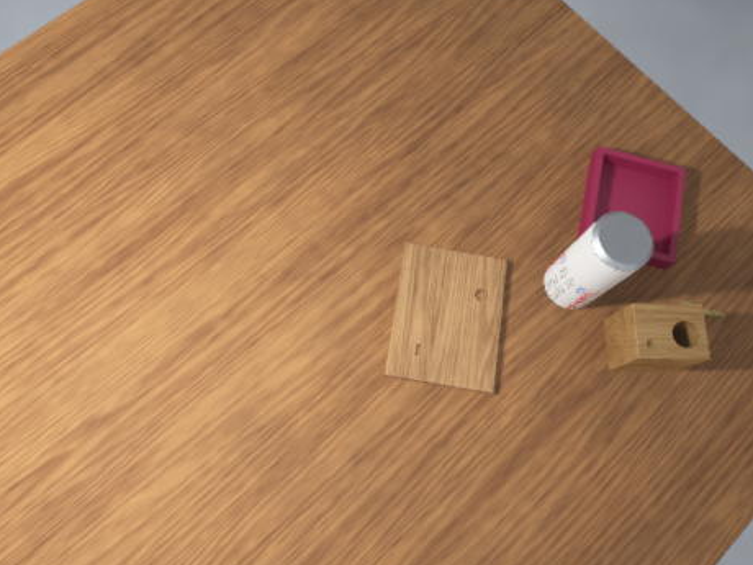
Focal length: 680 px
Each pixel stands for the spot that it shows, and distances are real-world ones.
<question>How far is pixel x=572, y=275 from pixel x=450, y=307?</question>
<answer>12 centimeters</answer>
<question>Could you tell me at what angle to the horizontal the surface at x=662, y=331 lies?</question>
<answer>0 deg</answer>
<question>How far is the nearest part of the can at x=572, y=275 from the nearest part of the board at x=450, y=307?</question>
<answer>4 centimeters</answer>
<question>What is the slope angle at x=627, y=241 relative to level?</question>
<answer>0 deg</answer>
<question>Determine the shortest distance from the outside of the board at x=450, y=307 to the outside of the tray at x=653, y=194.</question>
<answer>8 centimeters</answer>
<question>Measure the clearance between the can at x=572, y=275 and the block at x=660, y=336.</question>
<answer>2 centimeters</answer>
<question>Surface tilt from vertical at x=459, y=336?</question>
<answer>90 deg</answer>
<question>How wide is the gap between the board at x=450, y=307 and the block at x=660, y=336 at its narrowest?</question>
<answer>11 centimeters</answer>
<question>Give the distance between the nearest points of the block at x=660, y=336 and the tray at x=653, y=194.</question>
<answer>5 centimeters</answer>
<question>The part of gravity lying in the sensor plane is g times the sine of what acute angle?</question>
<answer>18 deg</answer>
